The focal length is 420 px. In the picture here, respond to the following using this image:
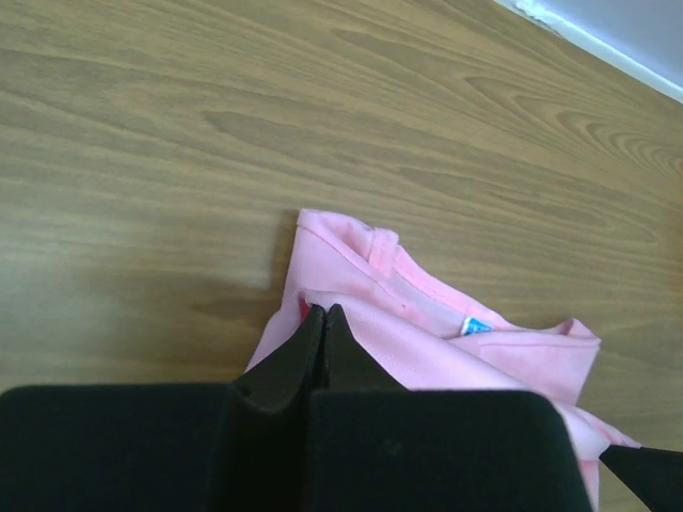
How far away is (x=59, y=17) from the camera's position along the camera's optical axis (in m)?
0.180

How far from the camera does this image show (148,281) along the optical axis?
0.192 m

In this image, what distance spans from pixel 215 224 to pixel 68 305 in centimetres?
7.2

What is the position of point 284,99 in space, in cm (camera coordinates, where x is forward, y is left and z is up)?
(22.3, 3.2, 8.6)

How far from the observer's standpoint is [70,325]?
0.583ft

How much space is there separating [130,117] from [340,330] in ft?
0.490

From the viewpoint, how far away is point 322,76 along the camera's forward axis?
233 mm

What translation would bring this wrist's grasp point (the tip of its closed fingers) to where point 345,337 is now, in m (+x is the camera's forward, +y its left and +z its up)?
(-0.040, -0.007, -0.001)

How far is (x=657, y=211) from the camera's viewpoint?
37.2 centimetres

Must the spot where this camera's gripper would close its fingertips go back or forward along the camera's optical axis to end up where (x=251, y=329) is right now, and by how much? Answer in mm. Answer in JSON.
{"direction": "forward", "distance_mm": 62}

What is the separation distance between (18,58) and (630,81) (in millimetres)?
434

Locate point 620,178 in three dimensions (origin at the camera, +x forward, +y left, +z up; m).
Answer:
(0.350, -0.234, 0.070)

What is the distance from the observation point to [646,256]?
0.362 metres

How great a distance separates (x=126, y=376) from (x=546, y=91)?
1.097ft

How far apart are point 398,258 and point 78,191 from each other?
0.533 ft

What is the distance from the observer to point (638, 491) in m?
0.247

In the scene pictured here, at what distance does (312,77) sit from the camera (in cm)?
23.1

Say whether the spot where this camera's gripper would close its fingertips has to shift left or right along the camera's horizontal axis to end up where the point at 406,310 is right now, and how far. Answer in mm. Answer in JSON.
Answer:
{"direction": "right", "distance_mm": 42}

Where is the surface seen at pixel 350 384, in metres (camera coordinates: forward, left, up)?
(0.079, -0.001, -0.023)

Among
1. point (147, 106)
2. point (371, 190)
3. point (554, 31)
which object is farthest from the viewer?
point (554, 31)

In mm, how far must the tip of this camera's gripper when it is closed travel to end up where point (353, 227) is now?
86

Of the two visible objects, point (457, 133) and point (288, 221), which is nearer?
point (288, 221)

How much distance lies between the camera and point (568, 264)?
0.317m

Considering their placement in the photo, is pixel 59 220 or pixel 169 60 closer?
pixel 59 220

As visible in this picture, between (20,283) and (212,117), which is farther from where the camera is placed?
(212,117)

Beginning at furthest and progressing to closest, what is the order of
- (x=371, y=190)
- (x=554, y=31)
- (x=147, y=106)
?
1. (x=554, y=31)
2. (x=371, y=190)
3. (x=147, y=106)
